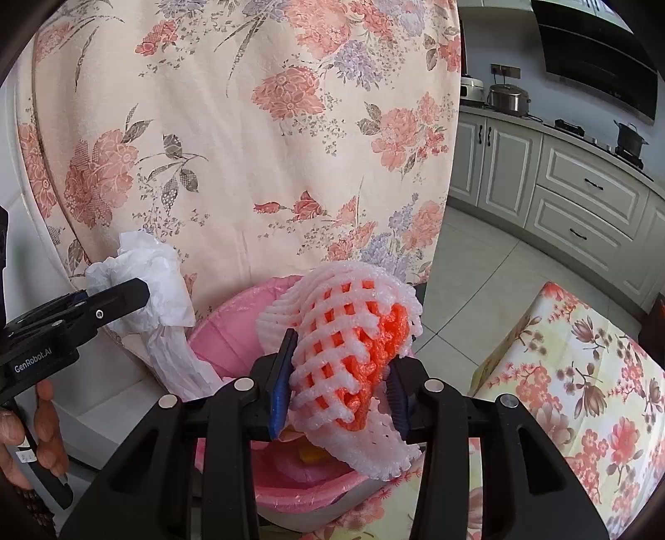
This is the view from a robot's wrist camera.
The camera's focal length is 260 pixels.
How much distance separates the camera from the surface at column 334, row 239, in meters?
Its depth is about 0.390 m.

Identify the one closer to the camera: the surface at column 267, row 405 or the surface at column 216, row 87.
The surface at column 267, row 405 is closest.

Tell me whether the surface at column 296, row 338 is closer to the camera than the surface at column 367, row 166. Yes or no?
Yes.

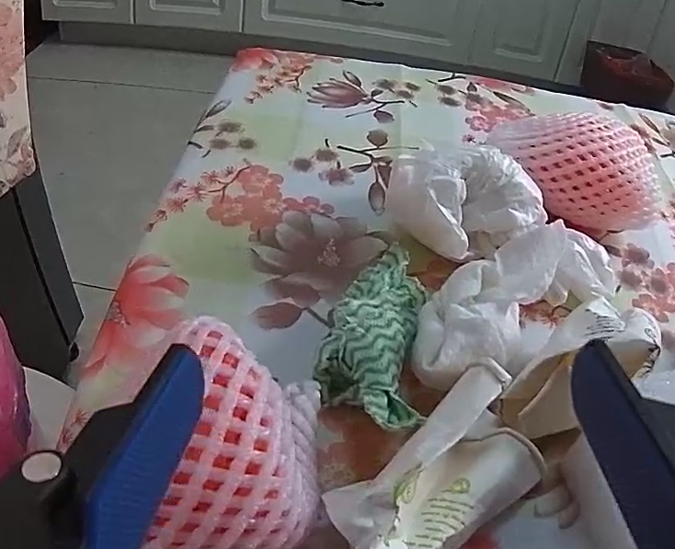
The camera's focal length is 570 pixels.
How much distance separates the camera from the surface at column 501, row 211, in meters?
Its depth is about 0.295 m.

Identify the one closer to the camera: the surface at column 417, row 259 or the surface at column 246, row 25.
The surface at column 417, row 259 is closest.

Tell me whether the surface at column 115, row 11 is closer to the camera than the surface at column 401, row 493. Yes or no?
No.

